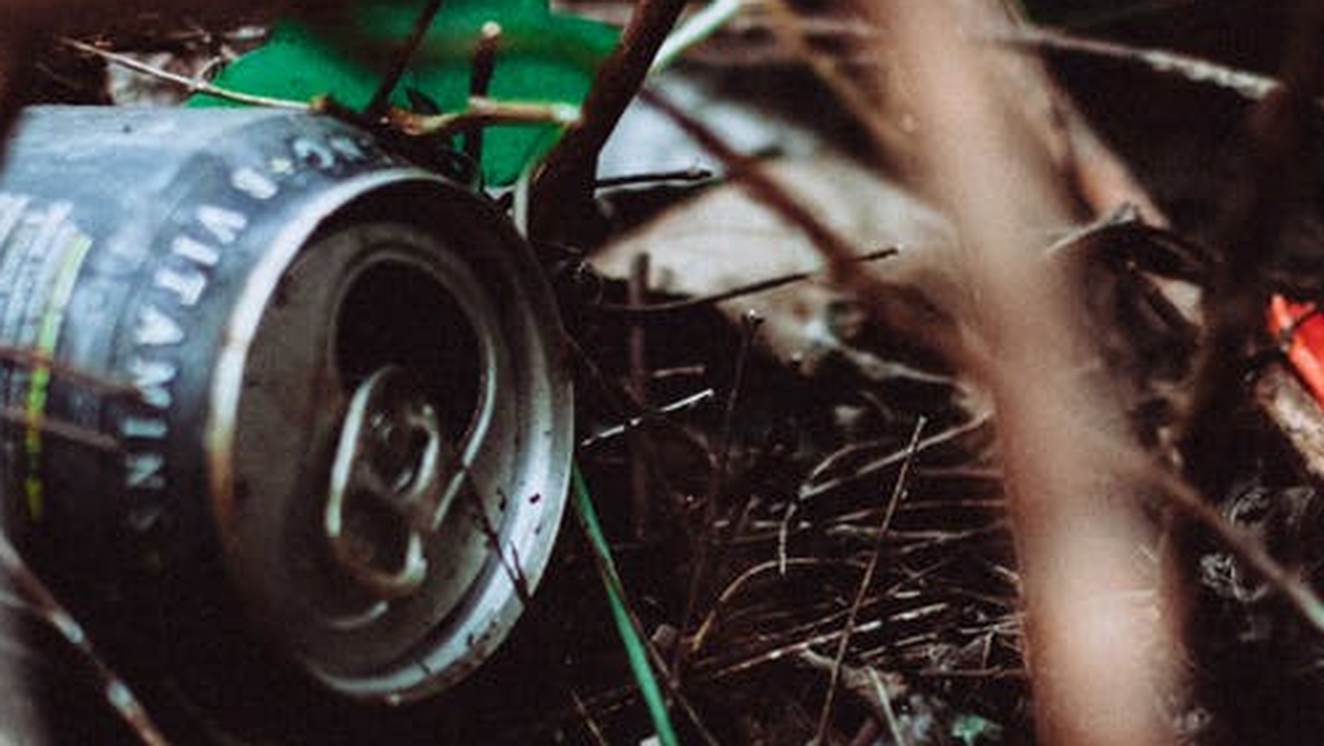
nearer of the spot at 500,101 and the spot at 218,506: The spot at 218,506
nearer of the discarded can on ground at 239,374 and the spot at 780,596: The discarded can on ground at 239,374
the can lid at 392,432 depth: 0.235m
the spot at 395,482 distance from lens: 0.235m
